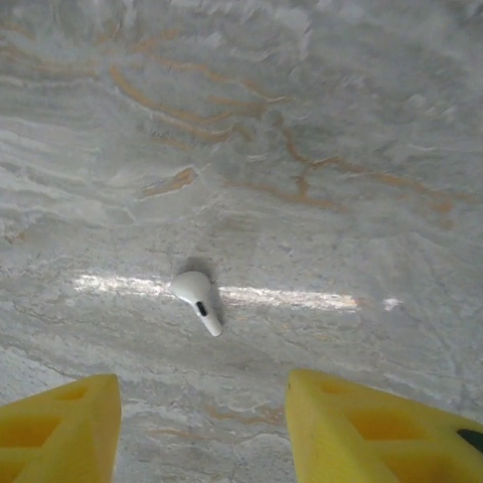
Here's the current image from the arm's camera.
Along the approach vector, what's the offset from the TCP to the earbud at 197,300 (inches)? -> 3.0
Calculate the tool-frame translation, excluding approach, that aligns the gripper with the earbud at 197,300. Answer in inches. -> left: 0.1 and down: 1.1
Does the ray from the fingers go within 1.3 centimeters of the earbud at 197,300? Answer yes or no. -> no
